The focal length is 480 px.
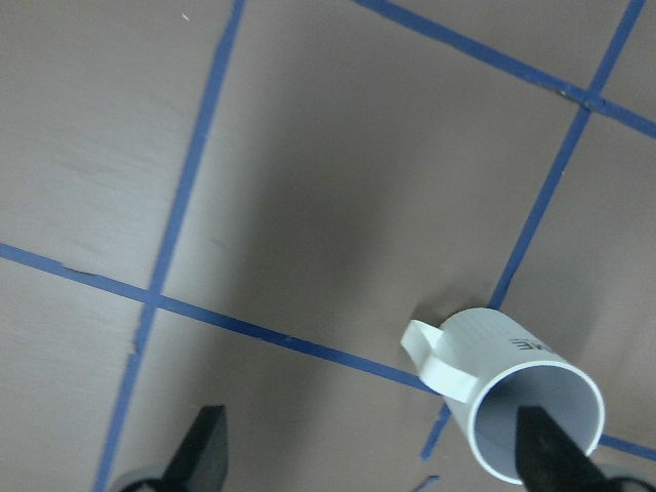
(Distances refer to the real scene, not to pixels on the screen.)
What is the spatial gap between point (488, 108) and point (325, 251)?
150mm

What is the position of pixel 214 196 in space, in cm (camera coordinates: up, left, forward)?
(3.6, 8.0, 32.9)

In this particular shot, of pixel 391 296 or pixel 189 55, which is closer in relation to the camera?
pixel 189 55

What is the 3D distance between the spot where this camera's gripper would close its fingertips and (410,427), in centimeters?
24.4

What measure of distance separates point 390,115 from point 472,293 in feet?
0.479

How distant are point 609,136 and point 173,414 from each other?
1.252 feet

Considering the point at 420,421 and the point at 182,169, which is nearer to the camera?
the point at 182,169

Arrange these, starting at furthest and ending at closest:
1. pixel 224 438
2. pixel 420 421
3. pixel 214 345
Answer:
pixel 420 421, pixel 214 345, pixel 224 438

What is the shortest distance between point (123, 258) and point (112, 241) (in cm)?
1.4

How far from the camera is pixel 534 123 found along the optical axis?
33.1cm

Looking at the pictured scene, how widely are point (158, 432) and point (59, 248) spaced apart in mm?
157

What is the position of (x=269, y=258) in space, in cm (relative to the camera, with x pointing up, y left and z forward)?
(-0.8, 4.4, 34.2)

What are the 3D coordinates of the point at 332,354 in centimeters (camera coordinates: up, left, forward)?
(-8.1, -0.1, 36.2)

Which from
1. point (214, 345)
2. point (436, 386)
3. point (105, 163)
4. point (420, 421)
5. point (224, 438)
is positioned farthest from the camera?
point (420, 421)

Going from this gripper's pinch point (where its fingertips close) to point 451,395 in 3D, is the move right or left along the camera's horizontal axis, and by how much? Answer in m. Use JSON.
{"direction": "right", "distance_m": 0.060}

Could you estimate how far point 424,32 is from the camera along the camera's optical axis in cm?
31.2

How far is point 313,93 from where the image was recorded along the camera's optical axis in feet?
1.039

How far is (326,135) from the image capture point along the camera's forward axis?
12.75 inches

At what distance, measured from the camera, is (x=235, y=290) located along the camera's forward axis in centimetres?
34.6

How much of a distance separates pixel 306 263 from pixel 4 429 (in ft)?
0.866

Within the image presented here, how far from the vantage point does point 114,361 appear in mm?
352

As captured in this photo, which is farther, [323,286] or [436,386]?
[323,286]

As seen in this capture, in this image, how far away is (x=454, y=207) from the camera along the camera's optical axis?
13.45 inches

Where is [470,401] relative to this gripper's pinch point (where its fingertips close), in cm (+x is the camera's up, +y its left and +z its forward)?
(-3.3, -7.0, 12.0)

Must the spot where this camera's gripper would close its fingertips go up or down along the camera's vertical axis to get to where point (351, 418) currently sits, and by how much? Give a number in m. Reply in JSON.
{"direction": "down", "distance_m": 0.078}

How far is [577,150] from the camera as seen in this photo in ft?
1.109

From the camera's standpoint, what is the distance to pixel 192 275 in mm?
341
